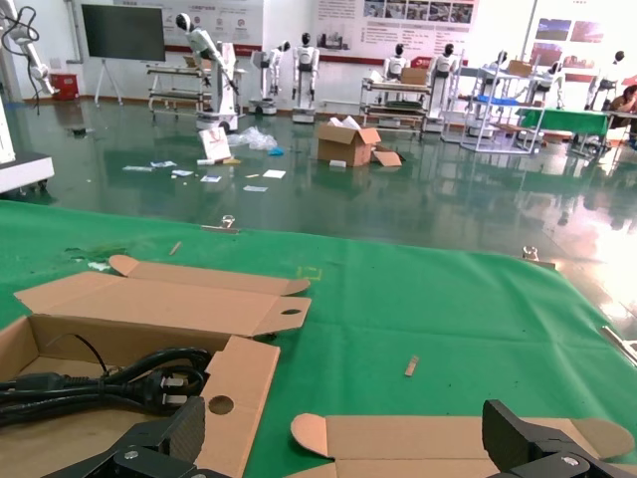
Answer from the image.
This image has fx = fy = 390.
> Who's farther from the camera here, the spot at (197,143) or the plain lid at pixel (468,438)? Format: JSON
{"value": "spot at (197,143)"}
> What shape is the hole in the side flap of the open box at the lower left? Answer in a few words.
Round
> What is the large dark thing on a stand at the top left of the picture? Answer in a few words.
A screen on a stand
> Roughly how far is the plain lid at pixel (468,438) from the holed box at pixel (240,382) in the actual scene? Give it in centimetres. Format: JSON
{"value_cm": 21.5}
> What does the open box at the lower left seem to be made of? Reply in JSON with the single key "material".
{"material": "cardboard"}
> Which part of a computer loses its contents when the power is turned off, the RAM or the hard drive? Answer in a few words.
The RAM
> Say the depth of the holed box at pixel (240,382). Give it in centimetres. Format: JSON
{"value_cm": 33.0}
